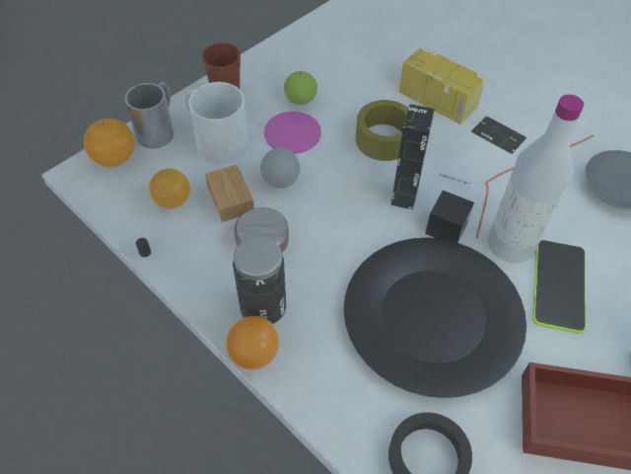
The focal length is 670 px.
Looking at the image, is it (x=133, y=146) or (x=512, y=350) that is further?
(x=133, y=146)

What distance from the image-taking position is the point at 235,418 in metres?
1.577

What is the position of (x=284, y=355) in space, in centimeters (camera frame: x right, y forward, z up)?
(-4.4, 95.2, -16.8)

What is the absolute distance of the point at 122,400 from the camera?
1.600 m

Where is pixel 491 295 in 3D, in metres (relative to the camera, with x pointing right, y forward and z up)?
(0.264, 1.001, -0.088)

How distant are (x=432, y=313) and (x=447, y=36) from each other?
0.658m

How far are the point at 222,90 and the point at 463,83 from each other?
0.424m

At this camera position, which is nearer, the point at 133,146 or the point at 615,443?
the point at 615,443

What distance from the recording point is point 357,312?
0.979 meters

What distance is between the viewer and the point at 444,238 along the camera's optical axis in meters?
1.064

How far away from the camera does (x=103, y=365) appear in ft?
5.419

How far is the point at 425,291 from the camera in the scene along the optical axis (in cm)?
101.0

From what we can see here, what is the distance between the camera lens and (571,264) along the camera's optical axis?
1.037m

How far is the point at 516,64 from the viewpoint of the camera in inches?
52.06

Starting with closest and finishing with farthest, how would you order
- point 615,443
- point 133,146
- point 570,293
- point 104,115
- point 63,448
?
point 615,443
point 570,293
point 133,146
point 63,448
point 104,115

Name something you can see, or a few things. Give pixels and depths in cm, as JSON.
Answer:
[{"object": "mug", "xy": [151, 120], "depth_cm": 112.9}, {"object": "block", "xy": [229, 193], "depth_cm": 108.2}]

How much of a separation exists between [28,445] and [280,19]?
1.666 m

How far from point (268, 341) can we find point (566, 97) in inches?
19.40
